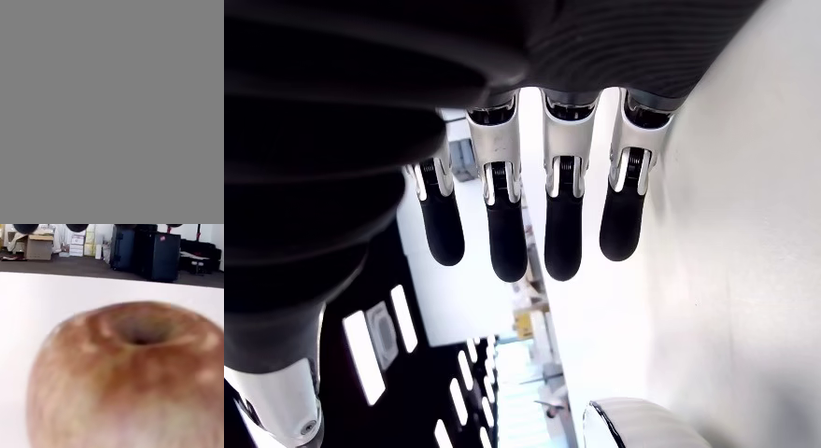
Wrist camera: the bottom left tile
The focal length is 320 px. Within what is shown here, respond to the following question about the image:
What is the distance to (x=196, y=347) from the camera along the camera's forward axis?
3.57 inches

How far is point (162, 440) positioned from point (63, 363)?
36mm

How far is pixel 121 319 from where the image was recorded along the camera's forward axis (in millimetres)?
106

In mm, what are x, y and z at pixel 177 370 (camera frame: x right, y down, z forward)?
(17, 9, 82)

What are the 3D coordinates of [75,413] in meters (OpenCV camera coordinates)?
(-0.010, 0.020, 0.082)

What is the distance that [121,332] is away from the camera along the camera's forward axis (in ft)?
0.332

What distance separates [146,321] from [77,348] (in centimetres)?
2.6

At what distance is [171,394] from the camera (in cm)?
7.8

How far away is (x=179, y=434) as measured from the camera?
75 mm

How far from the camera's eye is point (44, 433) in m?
0.088

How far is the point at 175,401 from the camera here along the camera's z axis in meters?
0.077

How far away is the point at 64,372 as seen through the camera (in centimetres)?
8.9

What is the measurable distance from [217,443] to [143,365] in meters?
0.030

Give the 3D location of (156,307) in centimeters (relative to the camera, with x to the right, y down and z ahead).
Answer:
(1.6, -1.0, 11.2)

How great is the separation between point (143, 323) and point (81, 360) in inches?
1.09

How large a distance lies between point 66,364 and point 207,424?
4.3 centimetres

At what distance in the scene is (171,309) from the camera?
112 millimetres

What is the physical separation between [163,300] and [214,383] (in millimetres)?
403
